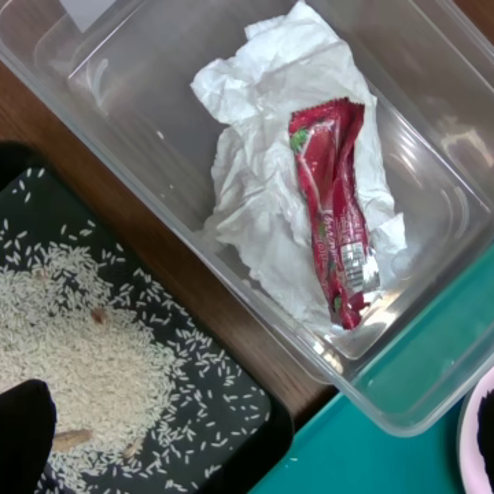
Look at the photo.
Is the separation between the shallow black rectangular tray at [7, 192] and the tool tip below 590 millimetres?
Yes.
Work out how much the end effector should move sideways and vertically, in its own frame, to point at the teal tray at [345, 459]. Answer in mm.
The sideways and vertical offset from the gripper's axis to the teal tray at [345, 459] is 57 millimetres to the right and 214 millimetres down.
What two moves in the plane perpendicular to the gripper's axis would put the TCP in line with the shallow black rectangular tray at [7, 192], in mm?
It's 180 millimetres to the left and 27 millimetres down.
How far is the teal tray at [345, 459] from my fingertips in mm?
It measures 272 millimetres.
